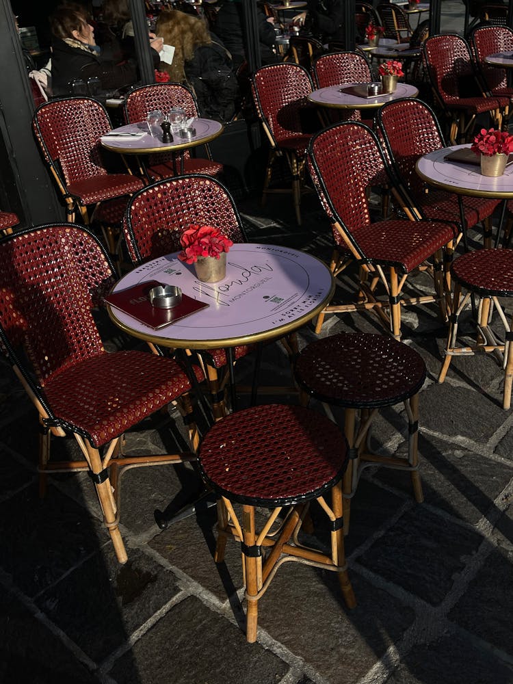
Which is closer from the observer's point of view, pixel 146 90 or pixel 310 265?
pixel 310 265

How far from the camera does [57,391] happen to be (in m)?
2.61

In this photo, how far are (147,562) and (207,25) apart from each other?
521 cm

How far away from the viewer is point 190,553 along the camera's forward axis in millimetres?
2572

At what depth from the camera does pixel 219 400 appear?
2748 mm

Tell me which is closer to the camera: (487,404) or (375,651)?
(375,651)

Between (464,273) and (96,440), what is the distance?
1.89m

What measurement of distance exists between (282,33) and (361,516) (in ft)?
31.2

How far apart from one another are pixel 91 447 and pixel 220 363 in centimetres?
68

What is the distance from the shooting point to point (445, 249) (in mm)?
3916

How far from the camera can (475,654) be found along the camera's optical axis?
2.10 metres

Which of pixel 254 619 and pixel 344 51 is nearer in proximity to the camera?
pixel 254 619

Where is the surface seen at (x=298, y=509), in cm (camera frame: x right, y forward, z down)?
(15, 238, 60)

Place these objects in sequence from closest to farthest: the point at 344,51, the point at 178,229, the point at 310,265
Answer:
the point at 310,265
the point at 178,229
the point at 344,51

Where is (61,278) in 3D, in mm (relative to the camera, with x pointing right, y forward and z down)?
(-840, 2889, -273)

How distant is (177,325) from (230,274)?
1.53 feet

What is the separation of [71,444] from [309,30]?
8315mm

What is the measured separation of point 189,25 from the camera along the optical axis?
590cm

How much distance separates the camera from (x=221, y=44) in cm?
618

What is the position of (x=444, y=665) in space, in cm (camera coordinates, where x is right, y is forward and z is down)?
(58, 207, 100)

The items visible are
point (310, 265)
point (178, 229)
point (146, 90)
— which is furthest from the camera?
point (146, 90)

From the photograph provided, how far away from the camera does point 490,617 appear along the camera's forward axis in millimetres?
2205

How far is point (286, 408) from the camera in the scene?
2338 millimetres
